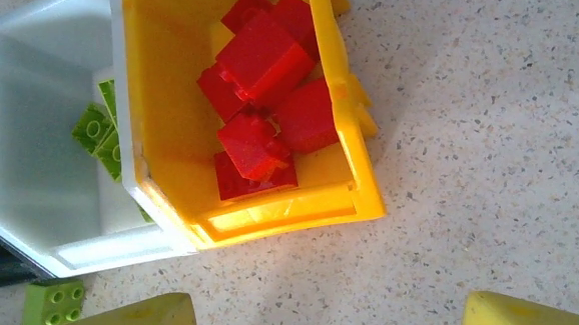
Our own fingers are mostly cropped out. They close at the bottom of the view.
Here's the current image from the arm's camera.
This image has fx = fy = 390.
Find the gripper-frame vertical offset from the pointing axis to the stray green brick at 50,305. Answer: down by 14.5 cm
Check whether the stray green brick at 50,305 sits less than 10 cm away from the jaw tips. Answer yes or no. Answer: no
